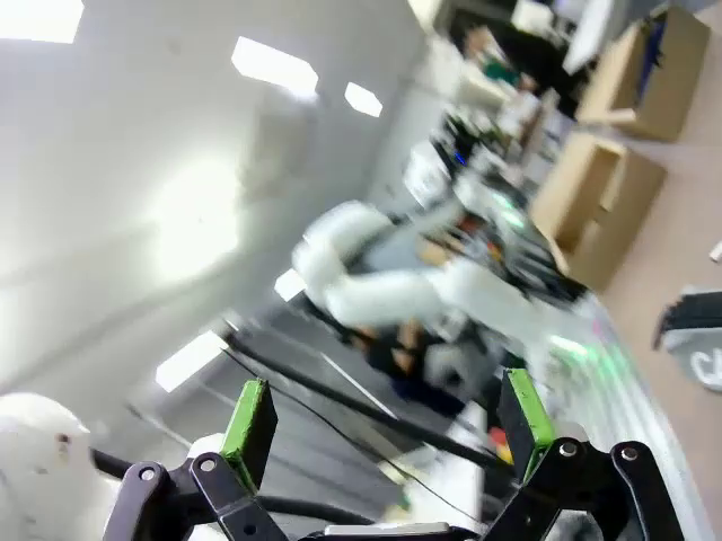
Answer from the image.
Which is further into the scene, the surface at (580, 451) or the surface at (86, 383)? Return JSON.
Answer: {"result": "surface at (86, 383)"}
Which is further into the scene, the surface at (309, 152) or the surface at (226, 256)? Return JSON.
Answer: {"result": "surface at (309, 152)"}
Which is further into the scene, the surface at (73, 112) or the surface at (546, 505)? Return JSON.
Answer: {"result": "surface at (73, 112)"}
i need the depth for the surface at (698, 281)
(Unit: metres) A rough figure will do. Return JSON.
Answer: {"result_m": 0.4}
